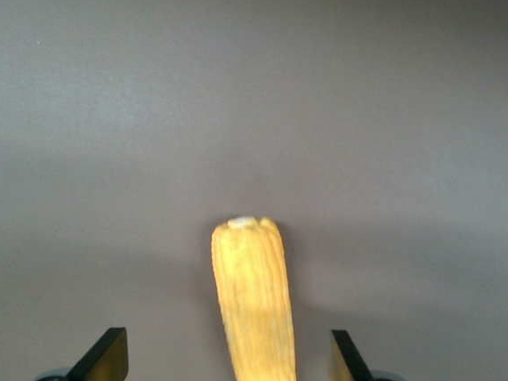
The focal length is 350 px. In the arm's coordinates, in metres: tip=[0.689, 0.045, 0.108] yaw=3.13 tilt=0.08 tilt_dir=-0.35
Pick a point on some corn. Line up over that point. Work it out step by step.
Corn: at (248, 262)
Spot straight below the gripper: (244, 292)
Gap right in the picture ≈ 0.004 m
Gap up in the picture ≈ 0.021 m
Picture right, in the arm's axes = (cos(yaw), sin(yaw)) = (cos(3.13), sin(3.13)) = (-1.000, 0.012)
Picture up, in the arm's axes = (-sin(yaw), cos(yaw)) = (-0.012, -1.000)
Move = gap right * picture right + gap up * picture up = 0.004 * (-1.000, 0.012) + 0.021 * (-0.012, -1.000) = (-0.004, -0.021) m
New position = tip + move = (0.689, 0.045) + (-0.004, -0.021) = (0.685, 0.024) m
Distance to move = sqrt((-0.004)^2 + (-0.021)^2) = 0.021 m
Lined up before moving (within 0.02 m)? 0.021 >= 0.02, so no
